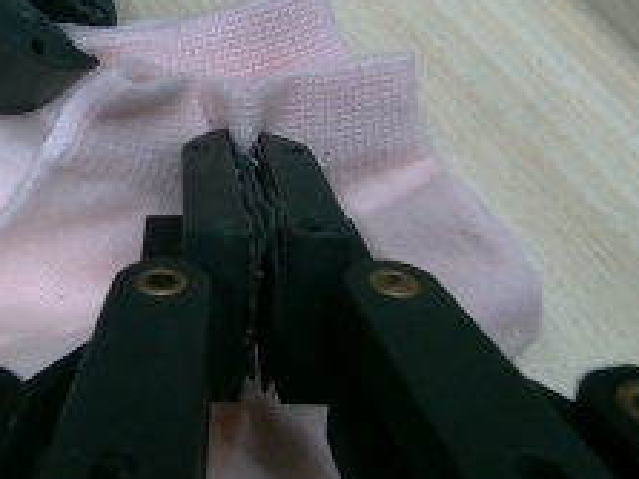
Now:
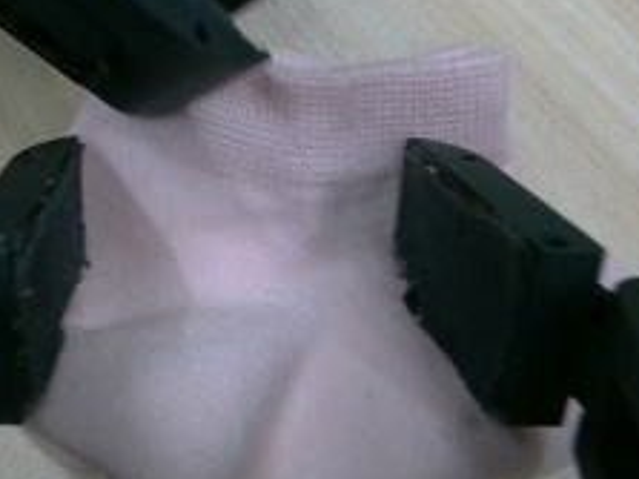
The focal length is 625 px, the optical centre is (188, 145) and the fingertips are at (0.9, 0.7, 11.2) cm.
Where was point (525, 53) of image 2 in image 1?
[397, 0]
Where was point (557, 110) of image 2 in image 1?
[423, 51]
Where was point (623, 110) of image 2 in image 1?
[486, 52]
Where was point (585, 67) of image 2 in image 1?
[453, 13]
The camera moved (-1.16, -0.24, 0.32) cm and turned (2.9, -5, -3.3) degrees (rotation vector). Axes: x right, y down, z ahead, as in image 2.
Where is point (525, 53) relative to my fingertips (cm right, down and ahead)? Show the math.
Match in image 1: (397, 0)
Lens distortion: small
Corrected for the turn = (397, 0) rotated by (-2.9, 5, 3.3) degrees = (465, 43)
Disparity in x = 465 - 525 = -60 px
Pixels from centre = 465 - 188 = 277 px
Depth = (focal length * move right - pixels from centre * move ahead) / disparity = (625 * (-1.16) - 277 * 0.32) / (-60) = (-725 - 88.64) / (-60) = -813.64 / (-60) = 13.6 cm
Right of the camera = (x - centre x) * depth / focal length = (525 - 188) * 13.6 / 625 = 7.3 cm
Down from the camera = (y - centre y) * depth / focal length = (53 - 145) * 13.6 / 625 = -2.0 cm
From the fingertips = (right, down, depth) - fingertips = (7.3, -2.0, 13.6) - (0.9, 0.7, 11.2) = (6.4, -2.7, 2.4) cm
Between the fingers? no
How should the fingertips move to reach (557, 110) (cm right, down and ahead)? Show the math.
Match in image 1: (423, 51)
Lens distortion: small
Corrected for the turn = (423, 51) rotated by (-2.9, 5, 3.3) degrees = (490, 96)
Disparity in x = 490 - 557 = -67 px
Pixels from centre = 490 - 188 = 302 px
Depth = (focal length * move right - pixels from centre * move ahead) / disparity = (625 * (-1.16) - 302 * 0.32) / (-67) = (-725 - 96.64) / (-67) = -821.64 / (-67) = 12.3 cm
Right of the camera = (x - centre x) * depth / focal length = (557 - 188) * 12.3 / 625 = 7.3 cm
Down from the camera = (y - centre y) * depth / focal length = (110 - 145) * 12.3 / 625 = -0.7 cm
From the fingertips = (right, down, depth) - fingertips = (7.3, -0.7, 12.3) - (0.9, 0.7, 11.2) = (6.4, -1.4, 1.1) cm
Between the fingers? no
